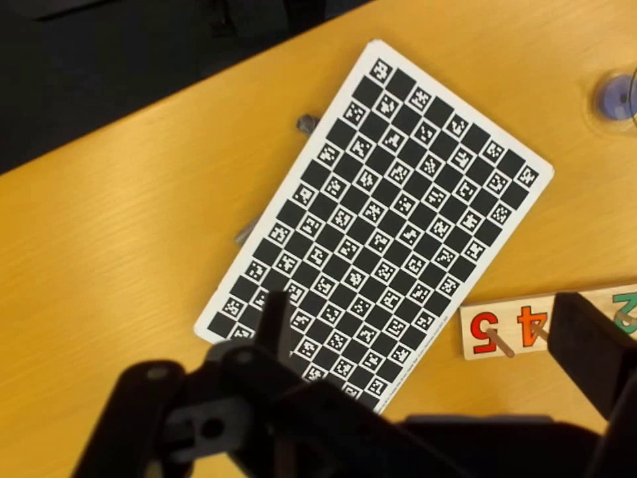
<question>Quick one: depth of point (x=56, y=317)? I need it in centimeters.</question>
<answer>46.5</answer>
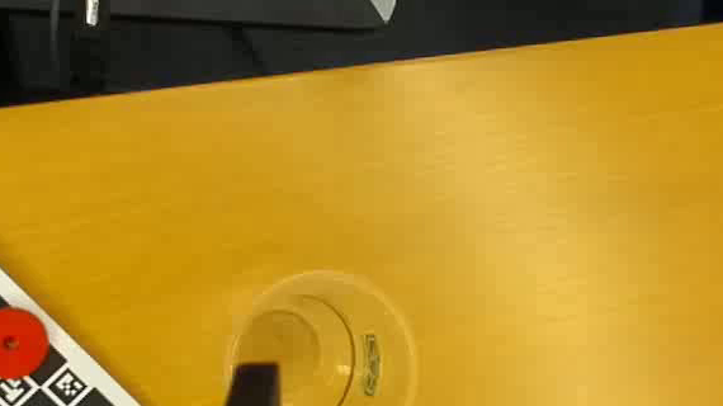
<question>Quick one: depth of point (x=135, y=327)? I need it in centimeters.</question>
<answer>51.8</answer>
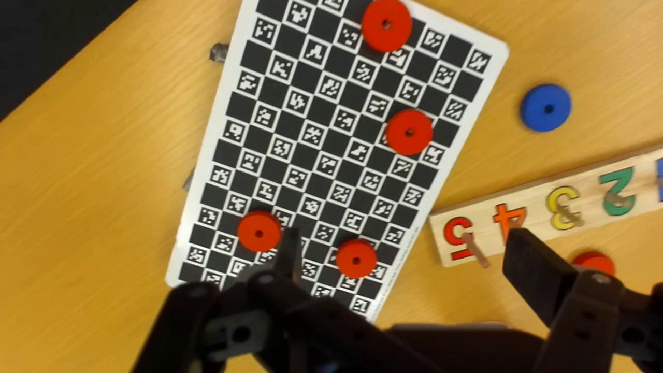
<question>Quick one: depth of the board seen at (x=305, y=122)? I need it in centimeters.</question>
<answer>30.4</answer>
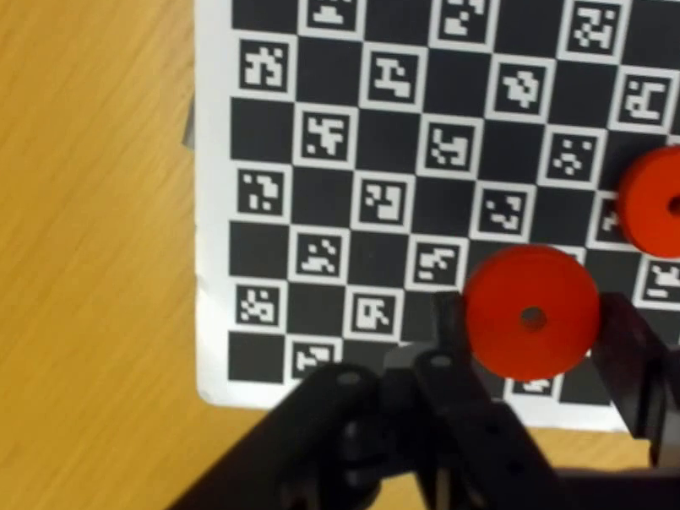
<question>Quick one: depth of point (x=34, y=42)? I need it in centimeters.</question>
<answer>22.7</answer>
